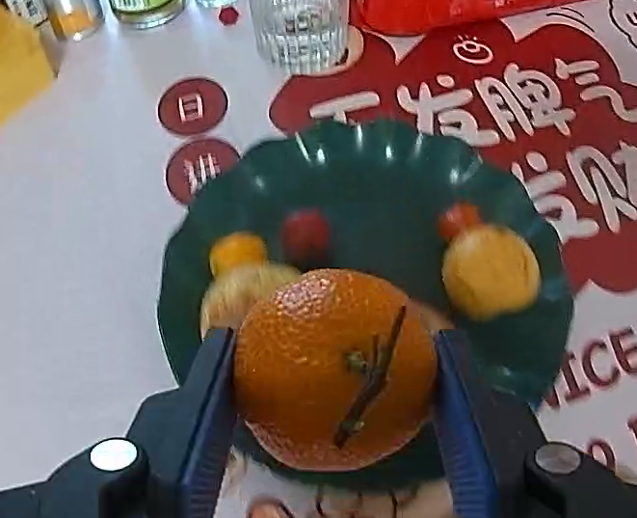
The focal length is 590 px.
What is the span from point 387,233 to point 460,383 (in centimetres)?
27.8

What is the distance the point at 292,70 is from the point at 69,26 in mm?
218

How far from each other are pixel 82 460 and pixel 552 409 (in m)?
0.305

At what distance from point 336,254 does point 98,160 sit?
7.75 inches

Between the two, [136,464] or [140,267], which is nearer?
[136,464]

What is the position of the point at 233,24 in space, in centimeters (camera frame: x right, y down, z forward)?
(-7.6, -20.7, 49.5)

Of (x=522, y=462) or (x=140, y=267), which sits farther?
(x=140, y=267)

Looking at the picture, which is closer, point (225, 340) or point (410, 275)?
point (225, 340)

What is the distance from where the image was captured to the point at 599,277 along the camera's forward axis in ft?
1.199

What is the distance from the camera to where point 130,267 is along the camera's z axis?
37.6 cm

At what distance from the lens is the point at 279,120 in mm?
437

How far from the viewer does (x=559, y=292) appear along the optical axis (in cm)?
33.3

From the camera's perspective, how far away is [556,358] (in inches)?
12.33

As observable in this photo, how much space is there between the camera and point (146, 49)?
0.483 m

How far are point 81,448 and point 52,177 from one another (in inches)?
8.12

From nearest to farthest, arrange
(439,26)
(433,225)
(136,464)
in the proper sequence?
(136,464) < (433,225) < (439,26)

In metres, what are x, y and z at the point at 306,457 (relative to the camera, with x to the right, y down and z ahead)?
(-0.002, 0.036, 0.104)

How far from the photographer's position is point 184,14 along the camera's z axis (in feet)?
1.656

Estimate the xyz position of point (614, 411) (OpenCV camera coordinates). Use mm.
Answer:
(178, 96, 320)

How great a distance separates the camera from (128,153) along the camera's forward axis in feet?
1.390

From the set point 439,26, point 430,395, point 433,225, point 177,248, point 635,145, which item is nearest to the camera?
point 430,395

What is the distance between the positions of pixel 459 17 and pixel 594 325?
0.937 ft

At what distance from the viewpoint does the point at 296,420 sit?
100mm
